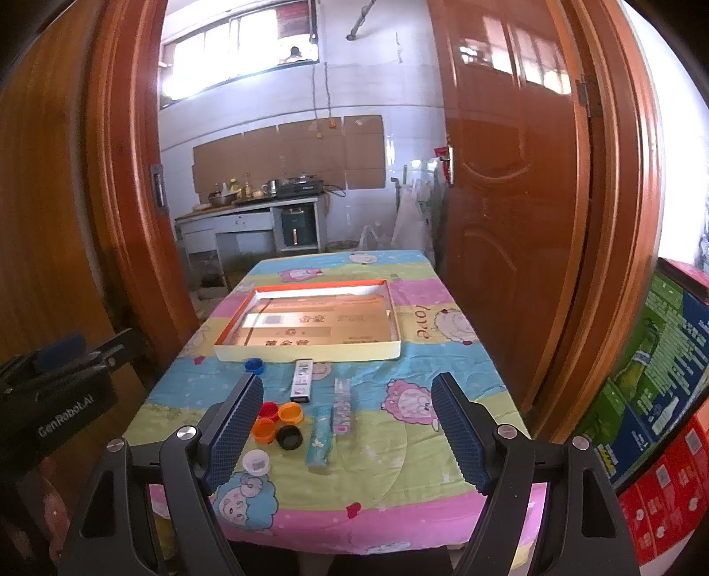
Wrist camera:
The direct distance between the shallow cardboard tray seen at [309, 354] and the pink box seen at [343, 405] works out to 4.5 inches.
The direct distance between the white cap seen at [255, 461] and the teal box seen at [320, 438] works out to 3.1 inches.
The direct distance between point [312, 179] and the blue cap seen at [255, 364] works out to 67.9 inches.
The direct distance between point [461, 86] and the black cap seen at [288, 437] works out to 47.2 inches.
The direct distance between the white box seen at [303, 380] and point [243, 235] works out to 84.6 inches.
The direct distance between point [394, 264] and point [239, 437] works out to 28.5 inches.
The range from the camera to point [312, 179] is 71.4 inches.
